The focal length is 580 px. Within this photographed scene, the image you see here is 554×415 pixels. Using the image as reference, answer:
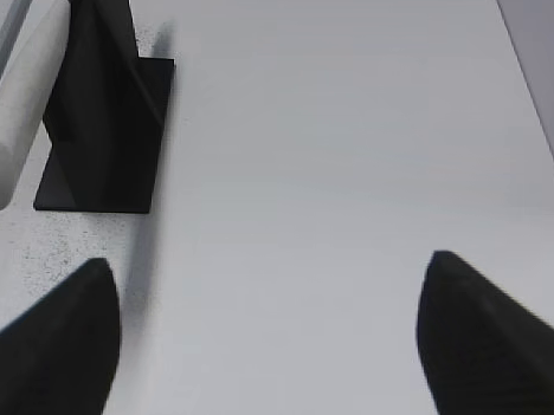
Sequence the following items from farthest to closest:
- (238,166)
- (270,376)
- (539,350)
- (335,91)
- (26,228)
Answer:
(335,91), (238,166), (26,228), (270,376), (539,350)

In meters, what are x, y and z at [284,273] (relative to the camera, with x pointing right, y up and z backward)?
(0.005, -0.044, -0.387)

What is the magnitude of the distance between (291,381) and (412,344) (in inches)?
3.10

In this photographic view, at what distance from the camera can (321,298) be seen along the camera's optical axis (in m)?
0.379

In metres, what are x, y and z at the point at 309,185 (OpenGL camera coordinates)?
(0.024, 0.017, -0.429)

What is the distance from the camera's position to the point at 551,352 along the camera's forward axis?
0.082 m

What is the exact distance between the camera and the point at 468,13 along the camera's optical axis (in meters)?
0.552

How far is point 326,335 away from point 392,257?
0.074 meters

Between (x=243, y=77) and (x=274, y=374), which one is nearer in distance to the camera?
(x=274, y=374)

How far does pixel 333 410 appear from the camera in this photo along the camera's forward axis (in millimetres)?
340

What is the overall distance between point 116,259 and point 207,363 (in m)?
0.094

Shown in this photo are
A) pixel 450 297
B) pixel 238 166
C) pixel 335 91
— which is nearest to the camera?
pixel 450 297

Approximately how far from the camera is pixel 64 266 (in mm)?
383

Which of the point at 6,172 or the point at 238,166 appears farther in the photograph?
the point at 238,166

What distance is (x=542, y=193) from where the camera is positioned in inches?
17.16

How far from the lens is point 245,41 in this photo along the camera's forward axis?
516 mm

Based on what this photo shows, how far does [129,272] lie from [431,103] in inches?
10.96

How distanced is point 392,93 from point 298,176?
12.1 cm

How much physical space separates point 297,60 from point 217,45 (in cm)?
7.3

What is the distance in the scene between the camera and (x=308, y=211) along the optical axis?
1.364ft

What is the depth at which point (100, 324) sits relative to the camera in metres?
0.107

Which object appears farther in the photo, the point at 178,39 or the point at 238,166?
the point at 178,39

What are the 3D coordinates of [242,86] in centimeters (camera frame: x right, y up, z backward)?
(-2.9, 10.2, -48.4)
